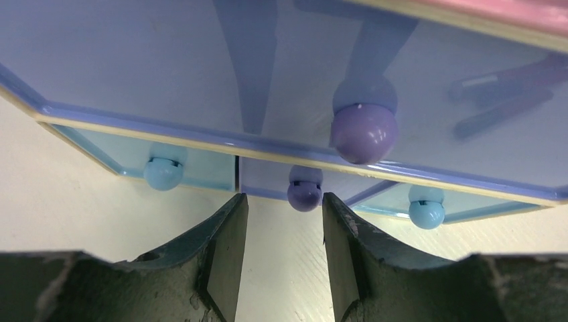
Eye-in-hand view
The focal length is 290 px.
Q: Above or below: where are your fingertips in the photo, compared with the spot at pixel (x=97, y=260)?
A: The fingertips appear above the spot at pixel (x=97, y=260) in the photo.
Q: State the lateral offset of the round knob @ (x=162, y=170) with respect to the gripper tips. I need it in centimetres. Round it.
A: For the round knob @ (x=162, y=170): 6 cm to the left.
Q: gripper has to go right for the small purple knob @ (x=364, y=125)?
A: yes
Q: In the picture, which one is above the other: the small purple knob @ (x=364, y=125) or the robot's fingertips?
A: The small purple knob @ (x=364, y=125) appears above the robot's fingertips in the picture.
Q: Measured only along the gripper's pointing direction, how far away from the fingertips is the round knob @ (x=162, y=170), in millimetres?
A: 8 mm in the pointing direction.
